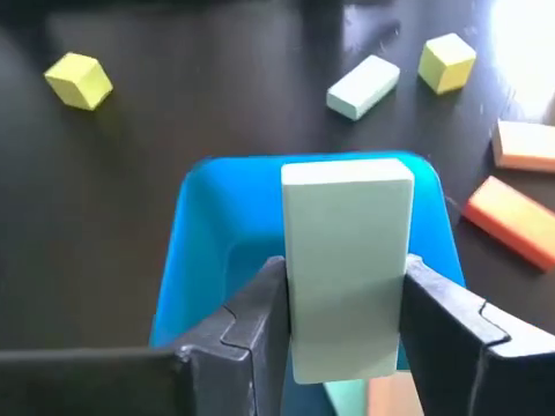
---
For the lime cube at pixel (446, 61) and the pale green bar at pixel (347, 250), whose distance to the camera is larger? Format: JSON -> {"answer": "lime cube"}
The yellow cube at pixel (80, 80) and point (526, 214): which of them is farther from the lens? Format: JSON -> {"answer": "yellow cube at pixel (80, 80)"}
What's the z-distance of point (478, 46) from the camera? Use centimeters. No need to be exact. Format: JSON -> {"answer_cm": 34}
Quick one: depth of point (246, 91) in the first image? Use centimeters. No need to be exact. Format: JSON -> {"answer_cm": 33}
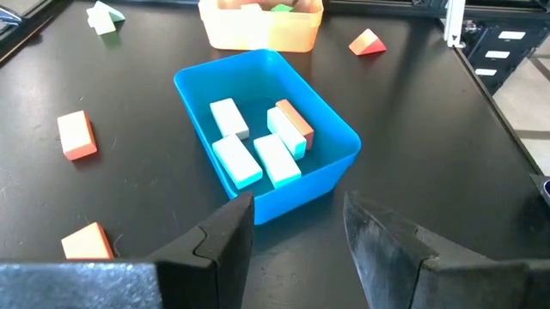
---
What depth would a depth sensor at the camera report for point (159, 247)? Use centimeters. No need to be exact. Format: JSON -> {"answer_cm": 25}
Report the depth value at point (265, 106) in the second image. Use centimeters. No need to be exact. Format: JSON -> {"answer_cm": 37}
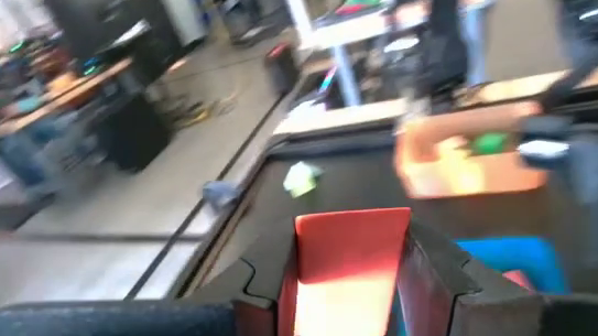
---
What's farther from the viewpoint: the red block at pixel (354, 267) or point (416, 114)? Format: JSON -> {"answer": "point (416, 114)"}
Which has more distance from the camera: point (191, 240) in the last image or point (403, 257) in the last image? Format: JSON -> {"answer": "point (191, 240) in the last image"}
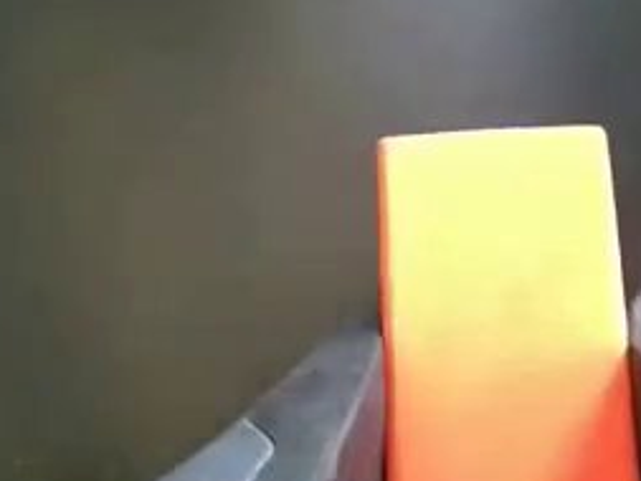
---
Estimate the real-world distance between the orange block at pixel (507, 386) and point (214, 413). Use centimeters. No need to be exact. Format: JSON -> {"answer_cm": 4}
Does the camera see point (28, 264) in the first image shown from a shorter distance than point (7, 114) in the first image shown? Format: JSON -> {"answer": true}
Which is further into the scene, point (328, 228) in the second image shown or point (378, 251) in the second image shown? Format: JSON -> {"answer": "point (328, 228) in the second image shown"}
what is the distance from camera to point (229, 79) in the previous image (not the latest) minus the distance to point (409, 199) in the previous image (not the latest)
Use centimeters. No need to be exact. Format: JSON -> {"answer_cm": 407}
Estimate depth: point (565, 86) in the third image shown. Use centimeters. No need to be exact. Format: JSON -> {"answer_cm": 53}
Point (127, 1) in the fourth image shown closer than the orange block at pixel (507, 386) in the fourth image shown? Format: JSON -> {"answer": false}
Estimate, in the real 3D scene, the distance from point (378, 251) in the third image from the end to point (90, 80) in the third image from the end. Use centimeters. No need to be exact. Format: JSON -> {"answer_cm": 45}
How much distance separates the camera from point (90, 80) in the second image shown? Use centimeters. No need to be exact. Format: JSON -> {"answer_cm": 40}
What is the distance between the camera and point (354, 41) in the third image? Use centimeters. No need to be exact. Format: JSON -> {"answer_cm": 167}
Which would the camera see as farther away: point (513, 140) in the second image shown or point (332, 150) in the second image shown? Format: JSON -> {"answer": "point (513, 140) in the second image shown"}
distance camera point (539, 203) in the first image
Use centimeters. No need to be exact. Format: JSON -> {"answer_cm": 24}
